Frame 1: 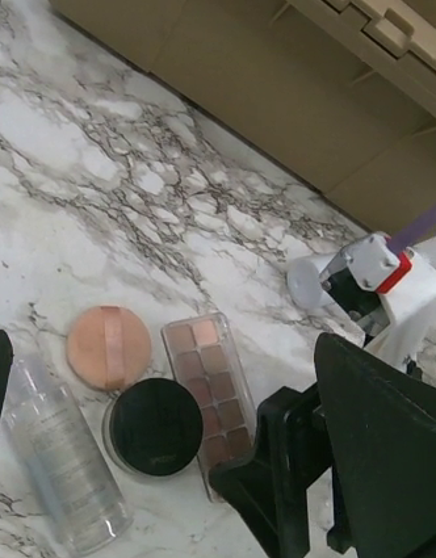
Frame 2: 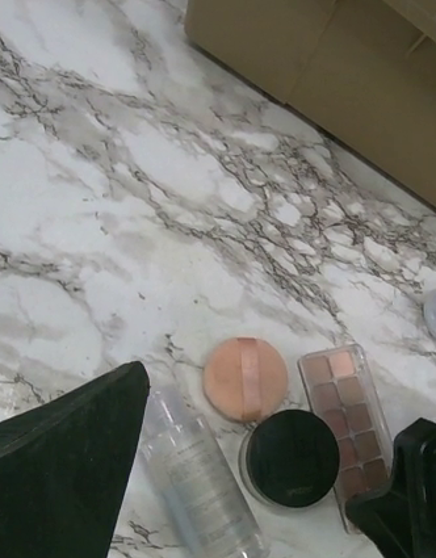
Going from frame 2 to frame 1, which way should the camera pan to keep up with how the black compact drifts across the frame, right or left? Left
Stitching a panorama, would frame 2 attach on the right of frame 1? No
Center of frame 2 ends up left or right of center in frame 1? Left
